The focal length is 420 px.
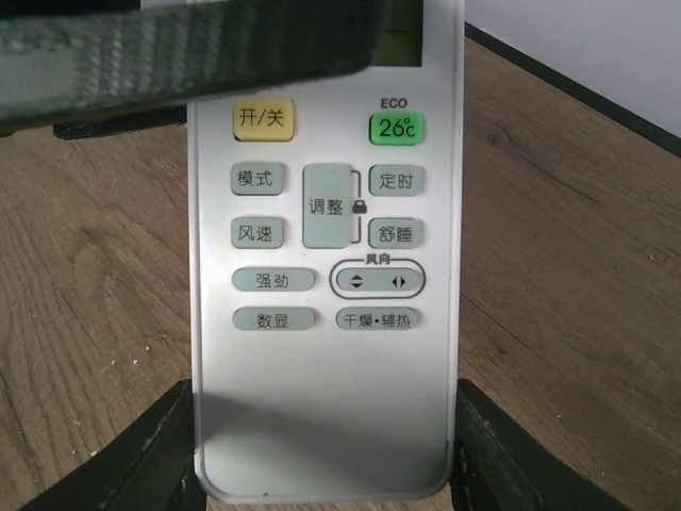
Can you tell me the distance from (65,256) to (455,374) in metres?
0.366

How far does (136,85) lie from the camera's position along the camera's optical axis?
48mm

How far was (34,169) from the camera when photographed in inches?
15.65

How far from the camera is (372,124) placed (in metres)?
0.079

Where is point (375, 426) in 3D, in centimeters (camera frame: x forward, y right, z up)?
(8.3, 0.7, -3.4)

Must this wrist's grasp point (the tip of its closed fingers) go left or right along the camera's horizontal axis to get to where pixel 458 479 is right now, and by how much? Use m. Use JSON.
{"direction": "right", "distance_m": 0.023}

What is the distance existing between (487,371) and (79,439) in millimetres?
277

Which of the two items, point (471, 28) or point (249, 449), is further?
point (471, 28)

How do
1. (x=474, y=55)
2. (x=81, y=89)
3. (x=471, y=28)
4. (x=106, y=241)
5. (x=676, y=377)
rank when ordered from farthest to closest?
(x=471, y=28) → (x=474, y=55) → (x=106, y=241) → (x=676, y=377) → (x=81, y=89)

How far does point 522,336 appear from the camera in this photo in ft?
0.931

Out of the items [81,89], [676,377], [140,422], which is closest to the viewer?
[81,89]

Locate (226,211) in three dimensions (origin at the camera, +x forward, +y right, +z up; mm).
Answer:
(79, -21, 8)

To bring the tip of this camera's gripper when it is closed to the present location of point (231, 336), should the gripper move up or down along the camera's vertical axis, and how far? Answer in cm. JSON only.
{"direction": "up", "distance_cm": 1.8}

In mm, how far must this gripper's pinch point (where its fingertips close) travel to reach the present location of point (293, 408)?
17

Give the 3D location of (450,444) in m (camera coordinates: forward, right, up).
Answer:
(0.084, 0.023, -0.039)

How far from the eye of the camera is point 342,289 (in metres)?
0.081

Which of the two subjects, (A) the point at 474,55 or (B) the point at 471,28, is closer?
(A) the point at 474,55

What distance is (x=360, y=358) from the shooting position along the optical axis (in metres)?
0.082

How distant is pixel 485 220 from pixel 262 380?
0.286 metres

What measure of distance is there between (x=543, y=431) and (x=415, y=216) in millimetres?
238

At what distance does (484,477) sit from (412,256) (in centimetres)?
4.1

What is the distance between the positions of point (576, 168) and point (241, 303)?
1.167 feet

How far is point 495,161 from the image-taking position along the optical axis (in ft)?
1.176

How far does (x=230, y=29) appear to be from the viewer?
0.159 feet

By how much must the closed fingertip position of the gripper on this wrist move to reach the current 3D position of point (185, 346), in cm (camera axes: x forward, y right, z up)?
(20.5, -11.2, -3.2)

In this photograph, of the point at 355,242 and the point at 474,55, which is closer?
the point at 355,242

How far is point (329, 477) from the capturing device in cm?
8.4
